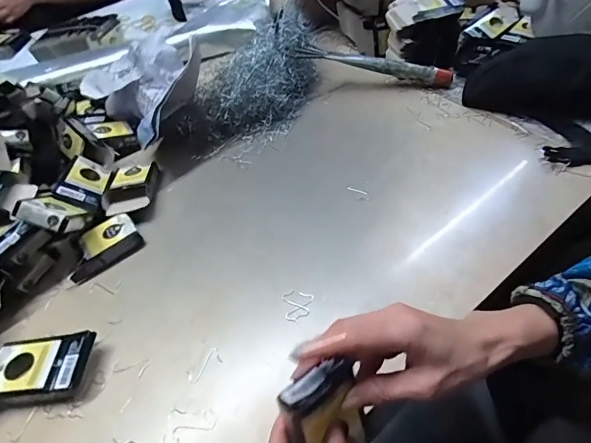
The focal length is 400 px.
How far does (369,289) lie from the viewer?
0.431 meters

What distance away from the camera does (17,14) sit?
3.372 feet

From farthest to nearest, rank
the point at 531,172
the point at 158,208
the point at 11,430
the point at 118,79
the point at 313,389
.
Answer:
the point at 118,79 → the point at 158,208 → the point at 531,172 → the point at 11,430 → the point at 313,389

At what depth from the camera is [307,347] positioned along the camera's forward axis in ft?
0.894

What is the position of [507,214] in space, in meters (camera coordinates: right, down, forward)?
(0.256, -0.009, 0.461)

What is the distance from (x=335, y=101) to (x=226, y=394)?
46.4cm

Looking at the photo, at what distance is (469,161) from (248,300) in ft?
1.134

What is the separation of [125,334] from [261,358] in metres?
0.151

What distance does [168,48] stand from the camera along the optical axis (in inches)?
25.10

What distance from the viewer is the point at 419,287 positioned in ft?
1.375

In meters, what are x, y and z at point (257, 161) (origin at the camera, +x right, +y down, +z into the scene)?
(-0.054, -0.088, 0.585)

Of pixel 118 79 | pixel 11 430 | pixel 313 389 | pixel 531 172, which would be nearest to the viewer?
pixel 313 389

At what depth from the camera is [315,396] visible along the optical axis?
272 mm

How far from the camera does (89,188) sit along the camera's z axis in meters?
0.556

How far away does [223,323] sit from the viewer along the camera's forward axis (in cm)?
43.3

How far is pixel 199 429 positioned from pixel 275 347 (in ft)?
0.304

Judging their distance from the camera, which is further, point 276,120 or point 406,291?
point 276,120

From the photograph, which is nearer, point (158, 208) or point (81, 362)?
point (81, 362)

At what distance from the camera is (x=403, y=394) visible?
10.86 inches

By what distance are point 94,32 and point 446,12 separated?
69.7 cm

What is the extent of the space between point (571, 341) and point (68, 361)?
1.462ft

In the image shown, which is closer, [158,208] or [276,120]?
[158,208]

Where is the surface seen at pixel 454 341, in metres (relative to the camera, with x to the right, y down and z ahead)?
(0.114, 0.085, 0.282)
